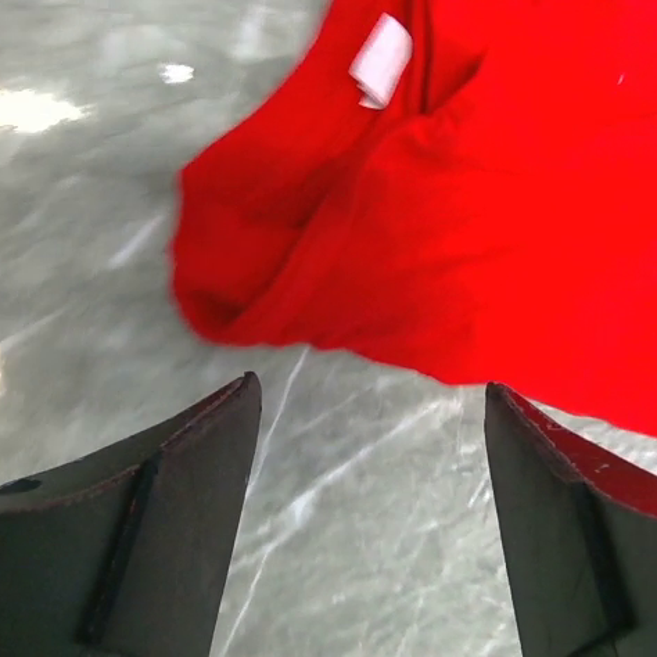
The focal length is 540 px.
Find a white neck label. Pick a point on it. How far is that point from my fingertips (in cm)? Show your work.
Where the fingertips would meet: pixel (371, 392), depth ≈ 14.9 cm
White neck label: pixel (381, 58), depth ≈ 19.2 cm
Forward = object depth − fingertip depth = 19.2 − 14.9 = 4.3 cm
Right of the fingertips ≈ 0.2 cm
Down from the fingertips ≈ -11.3 cm
Straight-line distance = √(forward² + right² + down²) = √(4.3² + 0.2² + (-11.3)²) = 12.1 cm
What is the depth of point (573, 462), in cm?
9.0
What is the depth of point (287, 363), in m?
0.22
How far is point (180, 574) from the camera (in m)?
0.10
